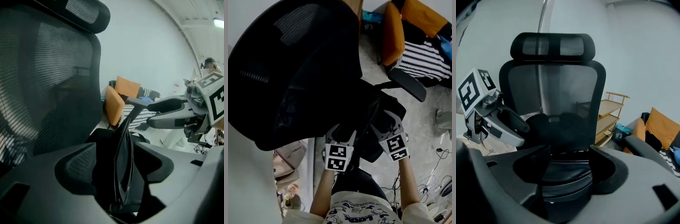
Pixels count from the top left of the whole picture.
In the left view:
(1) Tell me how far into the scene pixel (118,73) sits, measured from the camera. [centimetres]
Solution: 125.2
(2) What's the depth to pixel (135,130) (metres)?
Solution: 1.272
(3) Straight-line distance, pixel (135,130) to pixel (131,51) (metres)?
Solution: 1.499
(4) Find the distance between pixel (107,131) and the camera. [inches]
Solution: 20.1
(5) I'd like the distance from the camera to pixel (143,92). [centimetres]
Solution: 160.0
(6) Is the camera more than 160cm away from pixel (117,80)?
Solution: No.
